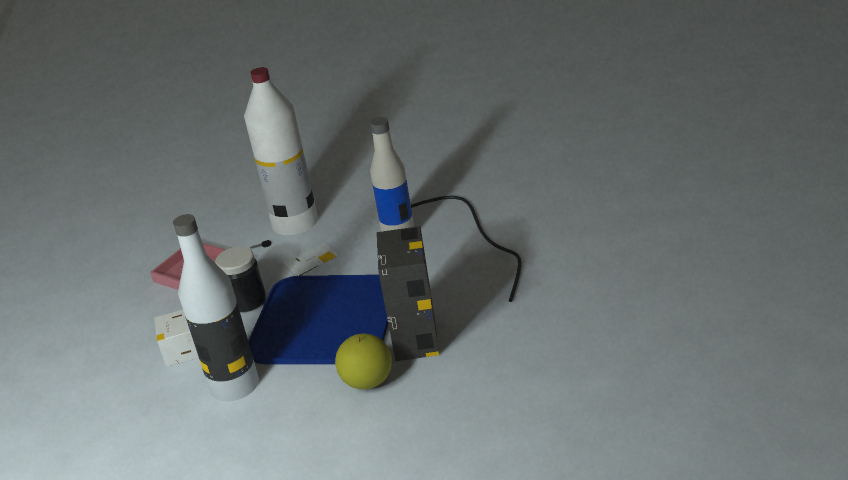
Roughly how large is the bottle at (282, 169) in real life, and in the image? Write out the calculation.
Real size ≈ 31.8 cm
Edges: (257, 68), (299, 233)
Apparent size = √((299 - 257)² + (233 - 68)²) = 170 px
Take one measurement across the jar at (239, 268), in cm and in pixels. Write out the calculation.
Real size ≈ 10.8 cm
Edges: (229, 248), (258, 306)
Apparent size = √((258 - 229)² + (306 - 248)²) = 65 px
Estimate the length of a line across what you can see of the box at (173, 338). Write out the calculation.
Real size ≈ 7.9 cm
Edges: (166, 314), (181, 361)
Apparent size = √((181 - 166)² + (361 - 314)²) = 49 px
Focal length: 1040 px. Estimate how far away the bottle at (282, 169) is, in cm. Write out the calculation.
Distance from the camera = focal length × real size / apparent size = 1040 × 31.8 / 170 = 194.5 cm
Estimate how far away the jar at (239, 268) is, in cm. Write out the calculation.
Distance from the camera = focal length × real size / apparent size = 1040 × 10.8 / 65 = 172.8 cm
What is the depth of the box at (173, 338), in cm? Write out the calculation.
Distance from the camera = focal length × real size / apparent size = 1040 × 7.9 / 49 = 167.7 cm
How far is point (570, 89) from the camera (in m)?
2.25
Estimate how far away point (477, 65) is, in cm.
241.5
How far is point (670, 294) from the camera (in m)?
1.63
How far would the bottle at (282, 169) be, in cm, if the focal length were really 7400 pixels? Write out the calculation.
Distance from the camera = focal length × real size / apparent size = 7400 × 31.8 / 170 = 1384.2 cm
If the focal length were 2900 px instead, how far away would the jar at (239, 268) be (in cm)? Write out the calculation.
Distance from the camera = focal length × real size / apparent size = 2900 × 10.8 / 65 = 481.8 cm
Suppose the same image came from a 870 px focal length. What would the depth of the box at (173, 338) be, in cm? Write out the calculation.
Distance from the camera = focal length × real size / apparent size = 870 × 7.9 / 49 = 140.3 cm
